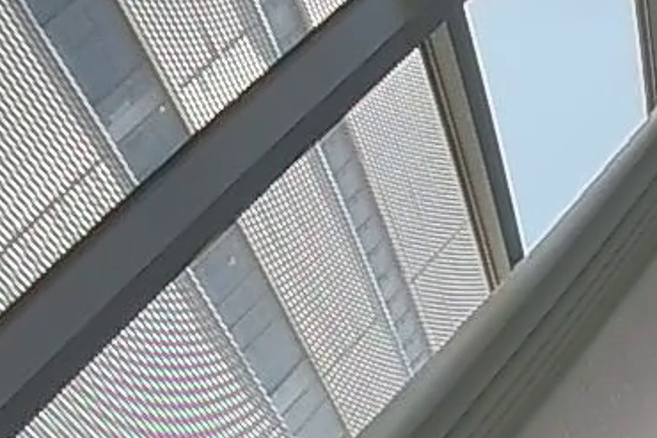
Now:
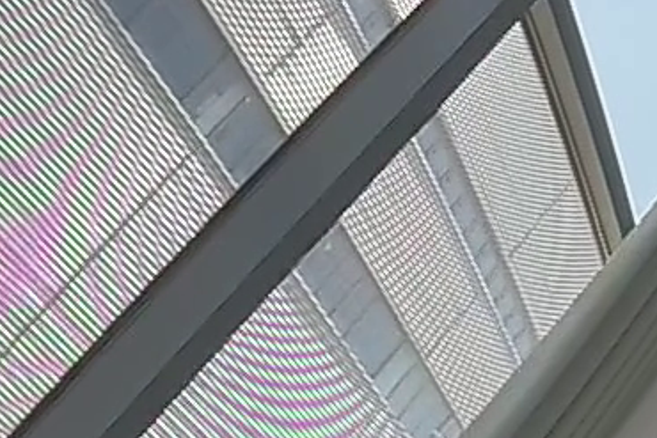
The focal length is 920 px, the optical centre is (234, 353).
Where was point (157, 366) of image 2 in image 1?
[27, 373]
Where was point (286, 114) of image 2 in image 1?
[192, 124]
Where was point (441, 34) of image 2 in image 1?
[341, 54]
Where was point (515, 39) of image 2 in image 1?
[413, 65]
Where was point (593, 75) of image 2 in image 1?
[489, 105]
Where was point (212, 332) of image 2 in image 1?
[85, 342]
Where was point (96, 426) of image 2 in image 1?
out of view
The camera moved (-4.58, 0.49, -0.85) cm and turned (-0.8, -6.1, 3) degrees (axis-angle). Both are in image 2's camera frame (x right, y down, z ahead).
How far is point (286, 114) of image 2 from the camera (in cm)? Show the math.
In image 1: (192, 124)
Lens distortion: small
Without the rotation = (192, 124) rotated by (0.8, 6.1, -3) degrees = (278, 110)
Parallax in x = 278 − 286 = -8 px, too small to triangulate
Depth by eye ≈ 160.0 cm
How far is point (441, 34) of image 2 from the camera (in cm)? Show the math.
In image 1: (341, 54)
Lens distortion: too large to triangulate
Depth by eye ≈ 163.5 cm
